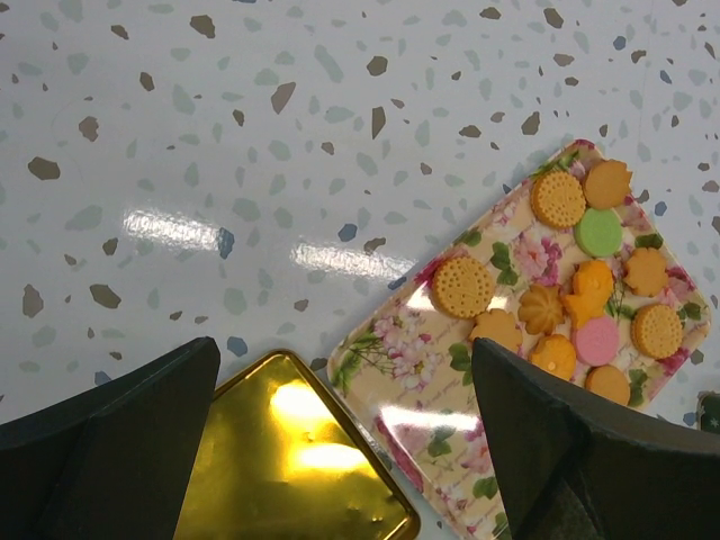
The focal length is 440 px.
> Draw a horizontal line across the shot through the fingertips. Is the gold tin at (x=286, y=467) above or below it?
The gold tin at (x=286, y=467) appears below the fingertips in the shot.
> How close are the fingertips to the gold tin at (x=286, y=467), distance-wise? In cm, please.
Around 19.9 cm, I'd say.
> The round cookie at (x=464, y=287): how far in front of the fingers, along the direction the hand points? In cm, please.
Looks like 13.2 cm.
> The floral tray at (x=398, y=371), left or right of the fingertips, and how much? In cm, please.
For the floral tray at (x=398, y=371): 3.2 cm to the right.
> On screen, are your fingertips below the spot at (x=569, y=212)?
Yes.
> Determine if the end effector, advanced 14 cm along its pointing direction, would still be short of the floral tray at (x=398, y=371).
No.
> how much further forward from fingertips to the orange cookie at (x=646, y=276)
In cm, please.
Still 16.3 cm.
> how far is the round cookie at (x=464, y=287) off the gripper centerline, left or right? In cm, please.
Something like 8.2 cm to the right.
